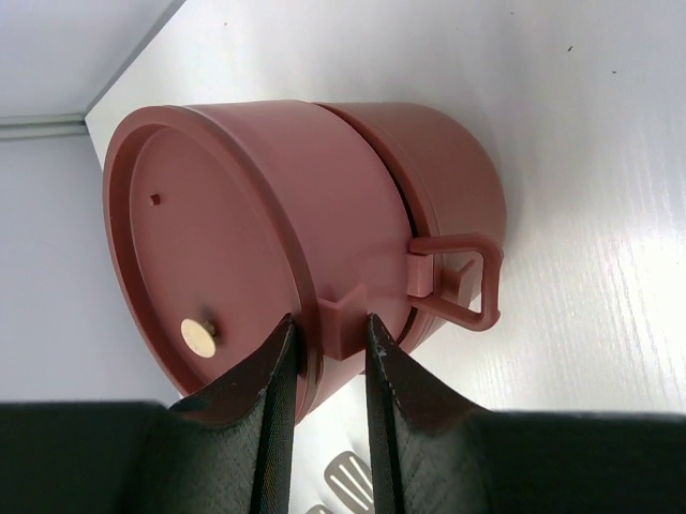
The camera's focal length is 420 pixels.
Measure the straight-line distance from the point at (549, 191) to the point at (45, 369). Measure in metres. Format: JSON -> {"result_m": 0.743}
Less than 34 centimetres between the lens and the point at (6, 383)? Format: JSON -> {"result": false}
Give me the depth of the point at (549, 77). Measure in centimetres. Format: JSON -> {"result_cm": 20.7}
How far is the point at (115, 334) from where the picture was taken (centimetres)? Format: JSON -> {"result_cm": 71.8}
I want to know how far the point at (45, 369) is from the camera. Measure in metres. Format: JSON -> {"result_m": 0.647}
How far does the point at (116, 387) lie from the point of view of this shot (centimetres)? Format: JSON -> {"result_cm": 71.5}
